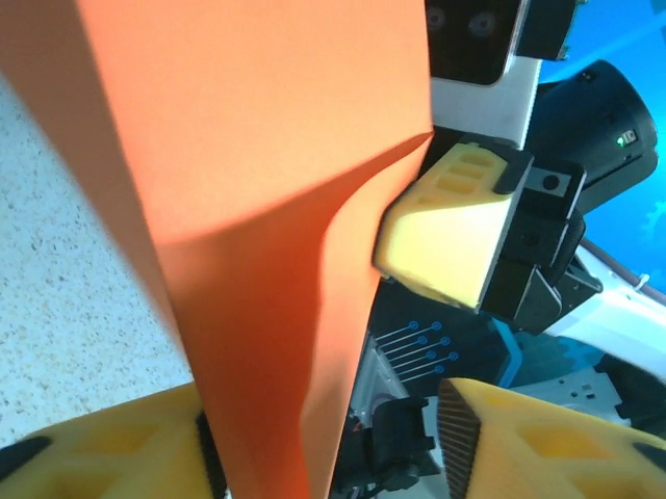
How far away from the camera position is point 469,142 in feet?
0.47

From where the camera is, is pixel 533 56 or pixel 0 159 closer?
pixel 533 56

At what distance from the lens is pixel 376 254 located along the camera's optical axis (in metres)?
0.10

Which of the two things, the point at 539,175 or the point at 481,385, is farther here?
the point at 539,175

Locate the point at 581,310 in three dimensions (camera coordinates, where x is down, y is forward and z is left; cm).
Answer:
(4.3, 28.1, -17.4)

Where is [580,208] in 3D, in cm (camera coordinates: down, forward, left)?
(-2.4, 24.0, -14.7)

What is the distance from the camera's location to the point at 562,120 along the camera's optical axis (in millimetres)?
210

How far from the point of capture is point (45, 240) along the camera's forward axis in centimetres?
33.1

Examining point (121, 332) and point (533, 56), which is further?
point (121, 332)

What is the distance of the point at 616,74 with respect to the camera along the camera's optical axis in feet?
0.66

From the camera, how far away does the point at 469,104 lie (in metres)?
0.16

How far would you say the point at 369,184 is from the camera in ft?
0.30

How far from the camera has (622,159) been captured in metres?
0.21

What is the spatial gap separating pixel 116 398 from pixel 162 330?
8.1cm

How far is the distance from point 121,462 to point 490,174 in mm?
114

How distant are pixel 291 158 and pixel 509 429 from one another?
0.06 m

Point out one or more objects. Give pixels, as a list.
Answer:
- paper [260, 155]

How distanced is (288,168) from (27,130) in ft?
1.32
